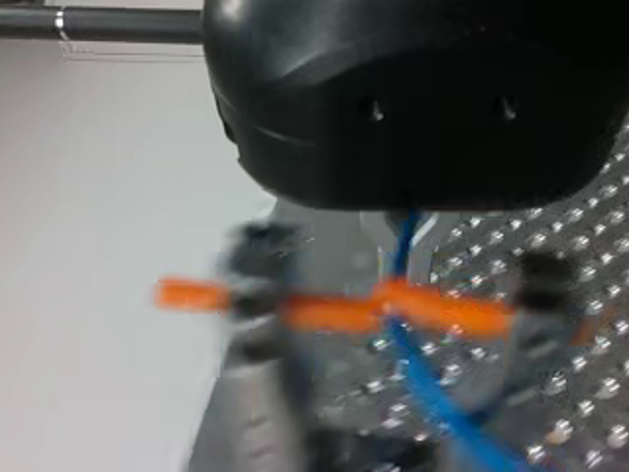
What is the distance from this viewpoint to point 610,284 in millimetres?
261

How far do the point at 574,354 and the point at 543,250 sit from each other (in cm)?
6.0

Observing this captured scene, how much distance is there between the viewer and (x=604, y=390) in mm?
223

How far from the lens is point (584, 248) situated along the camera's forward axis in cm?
27.7

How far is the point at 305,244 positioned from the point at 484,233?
0.291 ft

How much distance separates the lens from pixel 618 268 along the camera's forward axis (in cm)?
26.7

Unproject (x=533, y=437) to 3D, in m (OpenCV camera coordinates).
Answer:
(0.080, 0.074, 0.211)

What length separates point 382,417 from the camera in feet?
0.73

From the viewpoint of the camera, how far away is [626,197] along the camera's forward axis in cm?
30.1

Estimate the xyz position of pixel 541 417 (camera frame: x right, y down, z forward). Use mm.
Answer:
(85, 68, 217)

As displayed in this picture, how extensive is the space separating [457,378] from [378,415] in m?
0.04

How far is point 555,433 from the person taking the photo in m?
0.21

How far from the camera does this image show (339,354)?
0.24m

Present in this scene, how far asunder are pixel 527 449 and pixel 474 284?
81mm

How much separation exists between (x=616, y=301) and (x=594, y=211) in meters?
0.06

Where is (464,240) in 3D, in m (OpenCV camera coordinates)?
(0.074, 0.002, 0.287)

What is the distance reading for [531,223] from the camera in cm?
29.3

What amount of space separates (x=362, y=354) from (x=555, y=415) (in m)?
0.08
